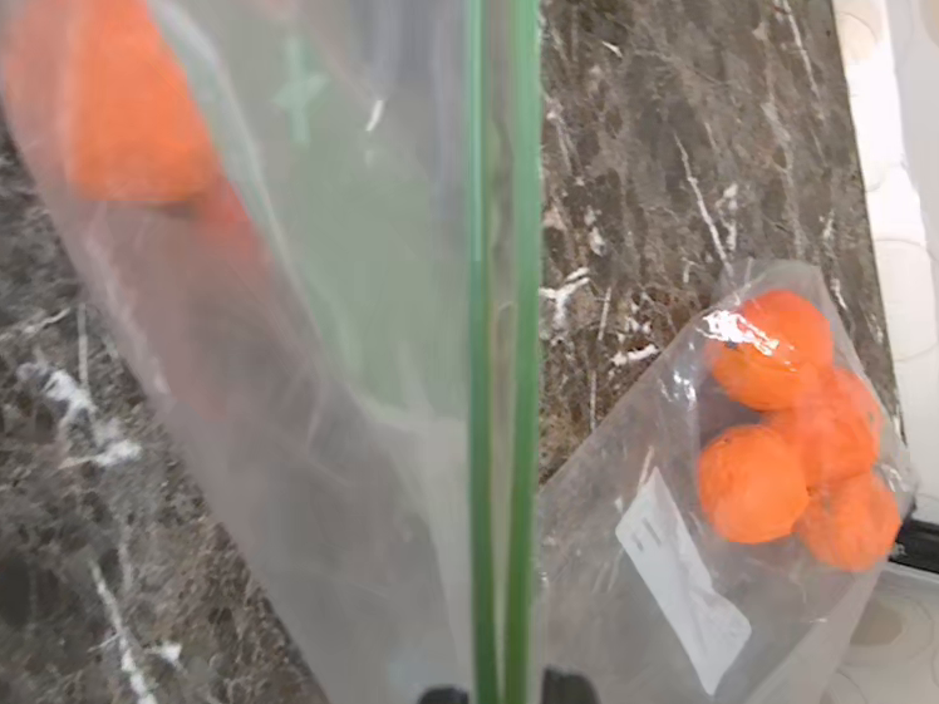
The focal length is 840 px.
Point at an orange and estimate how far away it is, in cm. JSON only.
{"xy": [755, 488], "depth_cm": 49.8}
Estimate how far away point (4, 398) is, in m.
0.298
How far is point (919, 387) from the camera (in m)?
0.737
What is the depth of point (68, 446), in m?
0.311
